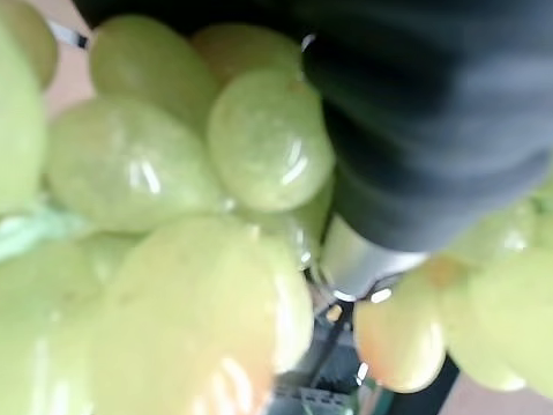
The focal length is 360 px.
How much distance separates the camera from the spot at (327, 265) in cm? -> around 9.1 centimetres
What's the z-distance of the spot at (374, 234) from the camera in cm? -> around 7.4 centimetres
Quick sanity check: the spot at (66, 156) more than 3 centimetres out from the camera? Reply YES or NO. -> YES
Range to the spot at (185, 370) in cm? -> around 5.6 centimetres
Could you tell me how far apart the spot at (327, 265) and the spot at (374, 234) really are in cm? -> around 2.1 centimetres
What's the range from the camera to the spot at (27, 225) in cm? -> around 6.6 centimetres
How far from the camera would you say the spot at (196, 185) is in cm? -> around 7.2 centimetres
